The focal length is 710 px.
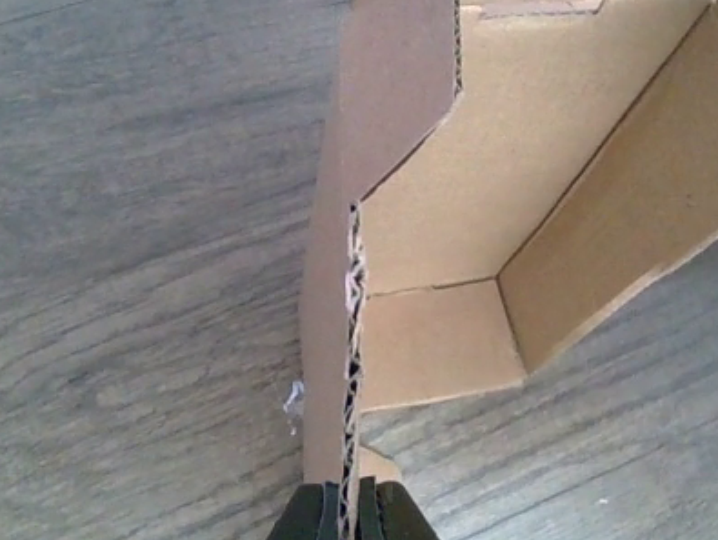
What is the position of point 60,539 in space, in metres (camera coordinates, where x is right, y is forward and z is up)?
(-0.117, 0.275, -0.105)

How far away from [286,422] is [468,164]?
0.476ft

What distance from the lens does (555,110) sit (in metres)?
0.20

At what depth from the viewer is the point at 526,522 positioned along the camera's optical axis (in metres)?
0.31

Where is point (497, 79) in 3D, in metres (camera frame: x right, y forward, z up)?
(0.035, 0.179, 0.048)

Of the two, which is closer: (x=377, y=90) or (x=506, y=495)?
(x=377, y=90)

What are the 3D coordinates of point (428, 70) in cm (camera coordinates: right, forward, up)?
(1.1, 11.6, 3.3)

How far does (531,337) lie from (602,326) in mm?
73

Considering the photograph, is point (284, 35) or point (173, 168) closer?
point (173, 168)

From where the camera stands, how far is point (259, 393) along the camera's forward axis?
0.31 m

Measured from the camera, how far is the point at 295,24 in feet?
1.19

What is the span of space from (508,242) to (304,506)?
0.21 meters

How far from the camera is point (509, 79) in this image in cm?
17.9

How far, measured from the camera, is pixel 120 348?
0.30 m

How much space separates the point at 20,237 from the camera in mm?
306

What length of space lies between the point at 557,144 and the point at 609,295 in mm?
54

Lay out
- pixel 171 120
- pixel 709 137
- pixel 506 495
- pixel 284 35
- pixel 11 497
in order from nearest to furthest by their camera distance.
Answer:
pixel 709 137
pixel 11 497
pixel 506 495
pixel 171 120
pixel 284 35

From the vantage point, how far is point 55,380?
0.29 metres

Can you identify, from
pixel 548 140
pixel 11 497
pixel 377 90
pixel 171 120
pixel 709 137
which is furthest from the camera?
pixel 171 120

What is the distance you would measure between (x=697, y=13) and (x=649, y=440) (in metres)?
0.23

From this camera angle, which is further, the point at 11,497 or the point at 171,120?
the point at 171,120

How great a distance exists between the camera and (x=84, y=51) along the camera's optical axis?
13.25 inches

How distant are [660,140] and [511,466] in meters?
0.18
